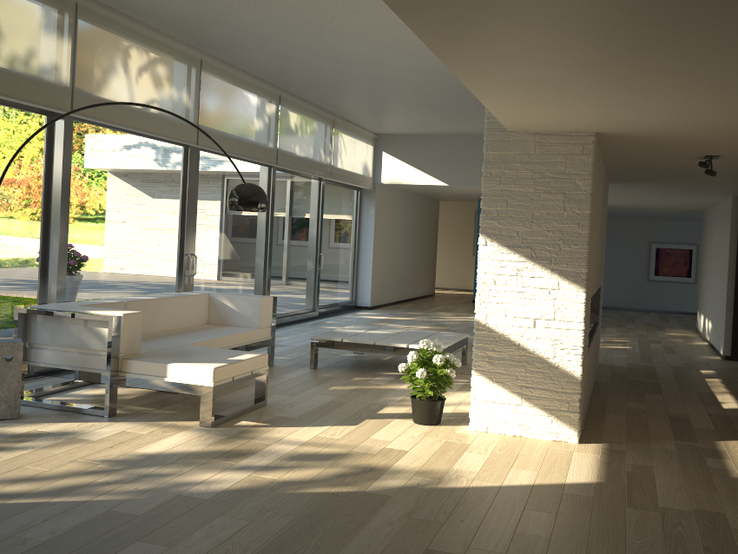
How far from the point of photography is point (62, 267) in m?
6.18

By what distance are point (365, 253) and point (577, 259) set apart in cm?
871

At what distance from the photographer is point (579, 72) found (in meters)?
3.18

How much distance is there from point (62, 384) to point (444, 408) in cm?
281

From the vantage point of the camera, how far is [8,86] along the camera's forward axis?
17.9 ft

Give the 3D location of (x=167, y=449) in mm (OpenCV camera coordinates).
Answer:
(-1112, 948, 4293)

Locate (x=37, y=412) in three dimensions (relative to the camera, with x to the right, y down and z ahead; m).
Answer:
(-2.12, 0.86, 5.00)

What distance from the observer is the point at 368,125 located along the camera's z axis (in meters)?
12.3

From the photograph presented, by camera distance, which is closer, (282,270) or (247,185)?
(247,185)

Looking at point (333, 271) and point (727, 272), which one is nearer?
point (727, 272)

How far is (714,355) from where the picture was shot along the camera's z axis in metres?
9.53

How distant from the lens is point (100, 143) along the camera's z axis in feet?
21.5

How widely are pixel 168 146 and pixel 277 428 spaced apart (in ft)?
12.2

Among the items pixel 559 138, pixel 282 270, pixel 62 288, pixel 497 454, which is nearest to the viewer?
pixel 497 454

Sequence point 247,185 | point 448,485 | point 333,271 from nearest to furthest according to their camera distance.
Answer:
point 448,485 < point 247,185 < point 333,271

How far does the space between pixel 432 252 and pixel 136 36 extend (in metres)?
11.3

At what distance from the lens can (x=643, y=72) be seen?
3.12 meters

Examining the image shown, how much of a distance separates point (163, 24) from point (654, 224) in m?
12.2

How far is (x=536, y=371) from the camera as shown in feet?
16.1

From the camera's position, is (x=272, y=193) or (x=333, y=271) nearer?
(x=272, y=193)

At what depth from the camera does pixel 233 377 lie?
5034 mm

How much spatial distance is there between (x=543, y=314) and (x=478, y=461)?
3.53ft

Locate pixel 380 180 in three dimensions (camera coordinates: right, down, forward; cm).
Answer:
(20, -168, 1327)
